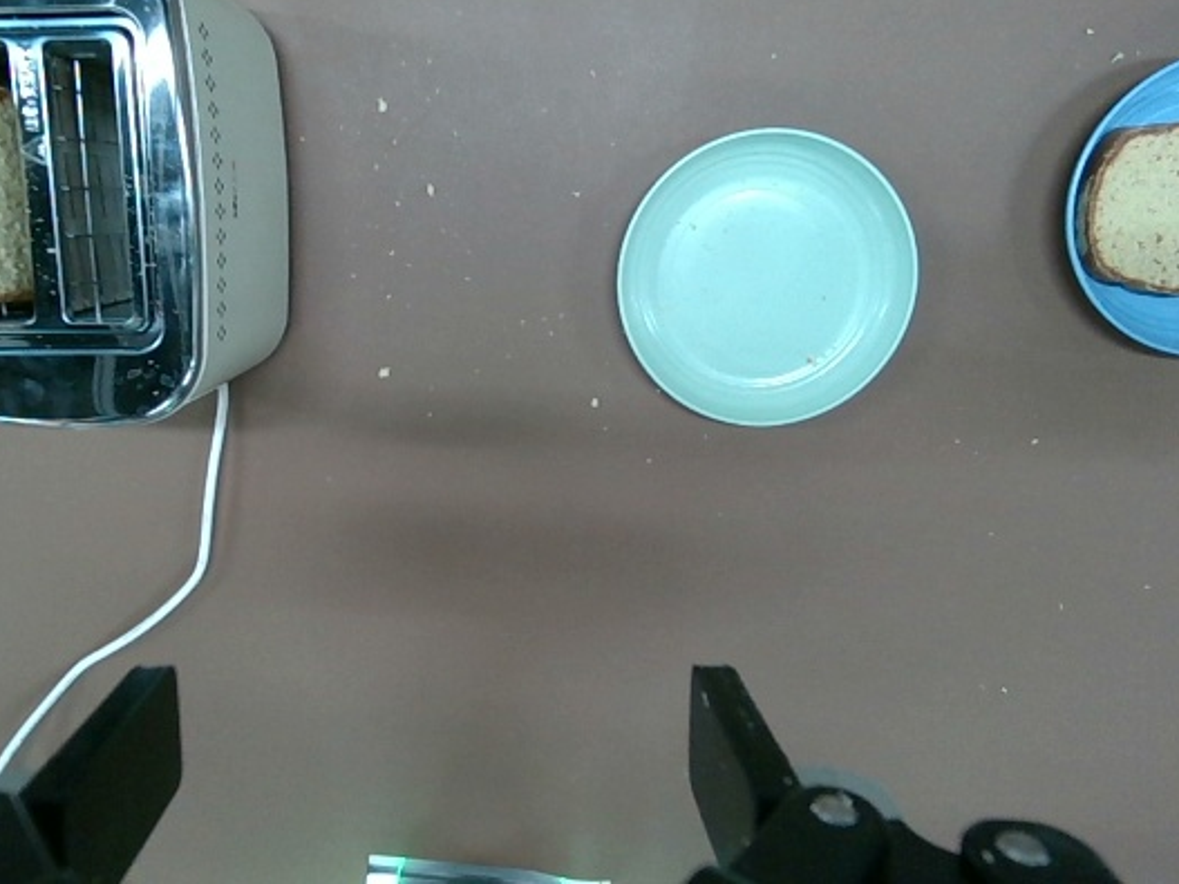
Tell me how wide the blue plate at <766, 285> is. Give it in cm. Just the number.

19.8

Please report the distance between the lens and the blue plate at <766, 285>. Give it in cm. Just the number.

59.5

